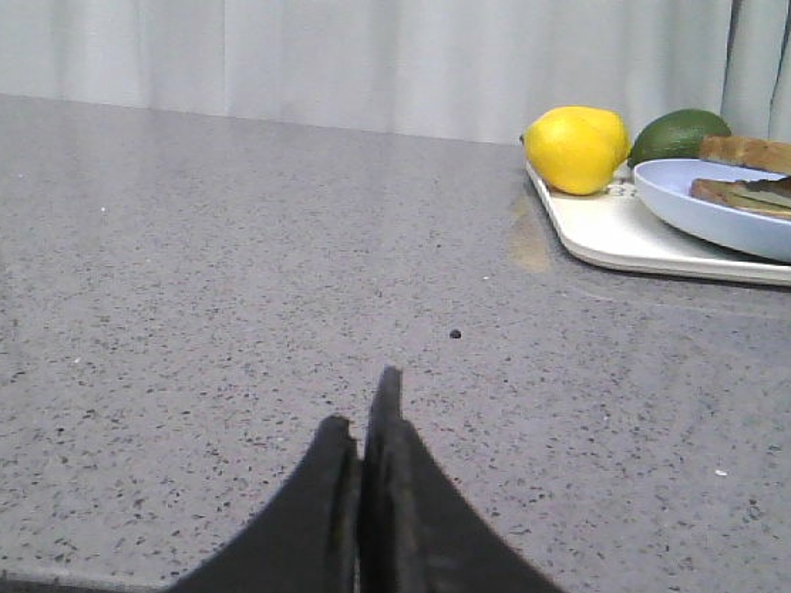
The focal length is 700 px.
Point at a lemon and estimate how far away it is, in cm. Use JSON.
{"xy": [576, 145], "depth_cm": 54.5}
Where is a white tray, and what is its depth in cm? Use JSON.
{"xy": [608, 228], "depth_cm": 51.1}
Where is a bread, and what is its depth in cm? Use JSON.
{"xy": [778, 157], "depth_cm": 44.4}
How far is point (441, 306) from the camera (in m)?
0.367
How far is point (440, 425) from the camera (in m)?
0.267
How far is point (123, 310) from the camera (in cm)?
33.5
